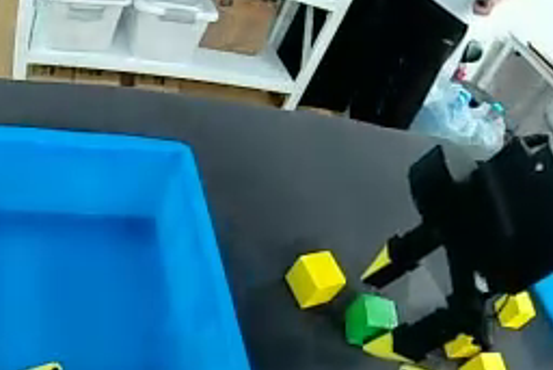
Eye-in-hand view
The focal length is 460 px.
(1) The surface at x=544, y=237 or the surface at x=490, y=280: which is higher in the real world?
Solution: the surface at x=544, y=237
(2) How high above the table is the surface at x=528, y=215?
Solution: 0.167 m
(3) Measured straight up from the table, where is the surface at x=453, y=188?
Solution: 0.147 m
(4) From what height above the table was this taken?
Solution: 0.264 m
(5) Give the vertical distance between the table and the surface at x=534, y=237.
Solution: 0.161 m
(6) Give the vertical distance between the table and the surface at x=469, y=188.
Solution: 0.151 m
